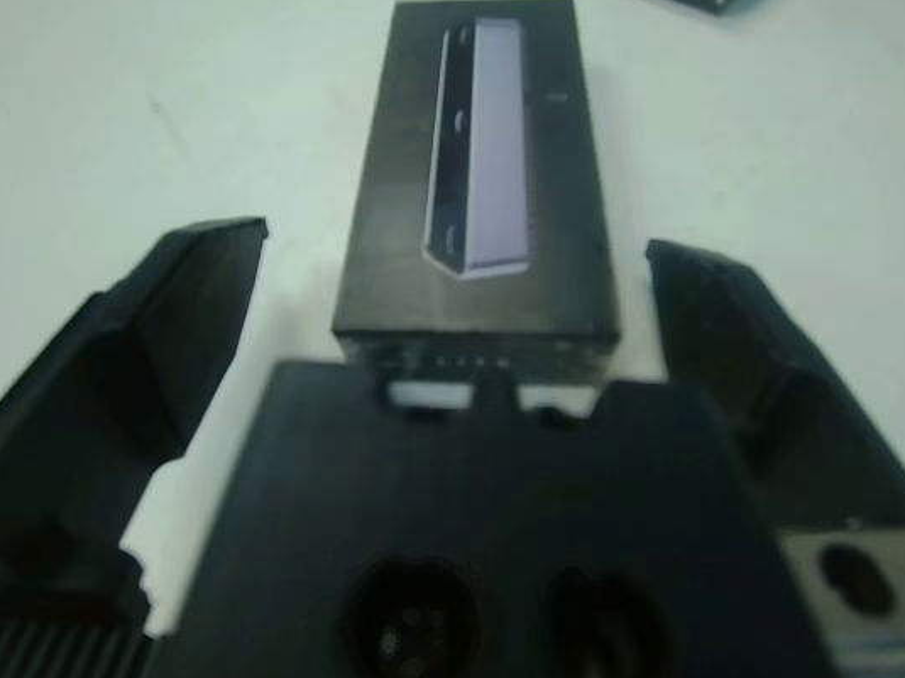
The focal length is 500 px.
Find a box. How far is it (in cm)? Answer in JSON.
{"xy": [477, 261], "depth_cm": 10.2}
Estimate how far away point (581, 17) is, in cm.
18.5
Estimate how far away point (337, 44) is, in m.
0.185
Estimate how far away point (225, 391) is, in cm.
11.4
